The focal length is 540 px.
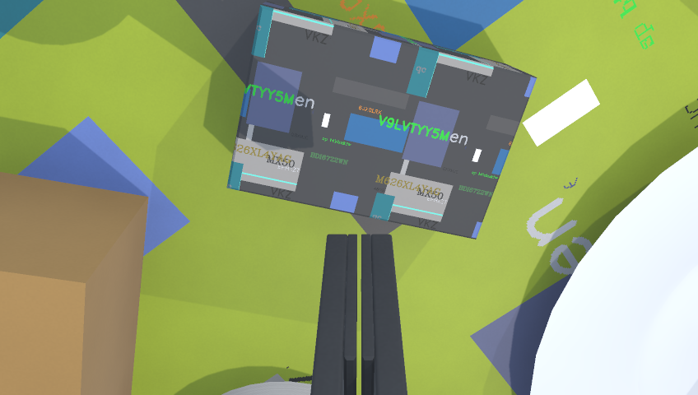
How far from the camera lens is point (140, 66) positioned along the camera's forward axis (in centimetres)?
18.6

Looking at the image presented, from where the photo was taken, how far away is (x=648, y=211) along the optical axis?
206 mm

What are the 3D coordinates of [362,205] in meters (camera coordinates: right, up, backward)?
(0.005, -0.003, -0.179)

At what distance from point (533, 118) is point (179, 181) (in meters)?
0.136

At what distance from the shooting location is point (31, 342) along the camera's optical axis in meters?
0.153

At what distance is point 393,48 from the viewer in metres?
0.160

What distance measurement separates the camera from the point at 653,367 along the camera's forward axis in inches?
9.80

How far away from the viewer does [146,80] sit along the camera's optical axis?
188 mm

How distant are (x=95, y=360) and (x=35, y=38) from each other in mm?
109

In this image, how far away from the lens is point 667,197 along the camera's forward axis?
0.205 metres

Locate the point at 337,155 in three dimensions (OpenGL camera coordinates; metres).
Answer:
(-0.004, 0.013, -0.172)

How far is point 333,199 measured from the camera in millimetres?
177

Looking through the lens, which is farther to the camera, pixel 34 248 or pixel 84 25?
pixel 84 25

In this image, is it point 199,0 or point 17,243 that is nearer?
point 17,243

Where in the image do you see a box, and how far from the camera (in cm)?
[374, 123], 16.8 cm

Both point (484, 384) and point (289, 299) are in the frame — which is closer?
point (289, 299)

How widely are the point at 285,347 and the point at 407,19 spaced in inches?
5.70

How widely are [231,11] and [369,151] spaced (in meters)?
0.068
